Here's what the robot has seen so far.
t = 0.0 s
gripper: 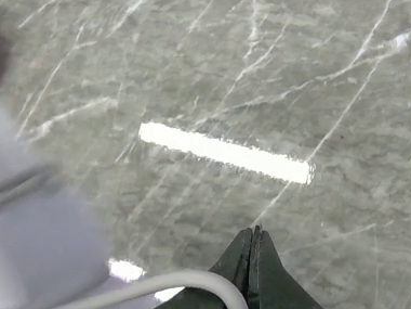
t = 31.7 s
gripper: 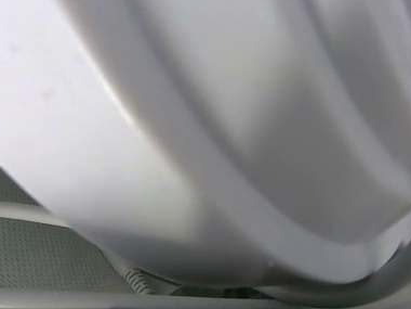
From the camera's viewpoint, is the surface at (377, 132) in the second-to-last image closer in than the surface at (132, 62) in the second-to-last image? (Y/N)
Y
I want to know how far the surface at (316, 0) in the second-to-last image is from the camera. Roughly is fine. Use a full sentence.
From the lens, the surface at (316, 0) in the second-to-last image is about 41 centimeters away.
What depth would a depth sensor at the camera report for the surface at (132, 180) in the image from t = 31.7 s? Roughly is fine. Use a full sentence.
The surface at (132, 180) in the image from t = 31.7 s has a depth from the camera of 4 centimeters.
